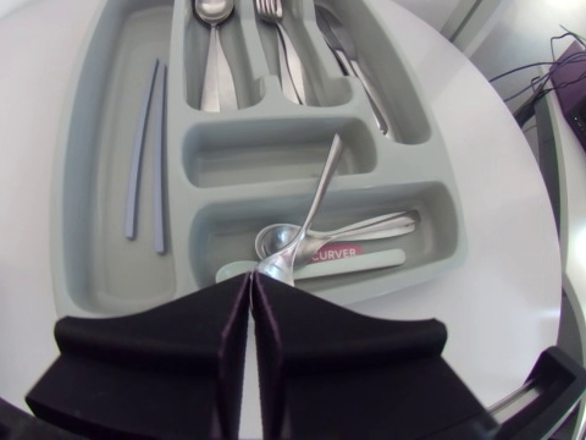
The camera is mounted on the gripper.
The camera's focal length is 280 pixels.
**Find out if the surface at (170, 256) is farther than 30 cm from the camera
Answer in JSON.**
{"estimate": false}

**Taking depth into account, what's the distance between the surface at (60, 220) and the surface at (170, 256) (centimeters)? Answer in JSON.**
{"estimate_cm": 7.7}

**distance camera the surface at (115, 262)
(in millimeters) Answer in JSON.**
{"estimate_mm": 160}

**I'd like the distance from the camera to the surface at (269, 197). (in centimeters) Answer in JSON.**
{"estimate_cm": 15.5}

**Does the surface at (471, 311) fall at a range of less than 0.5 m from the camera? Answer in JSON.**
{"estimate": true}

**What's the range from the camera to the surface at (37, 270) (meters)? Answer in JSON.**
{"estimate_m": 0.142}

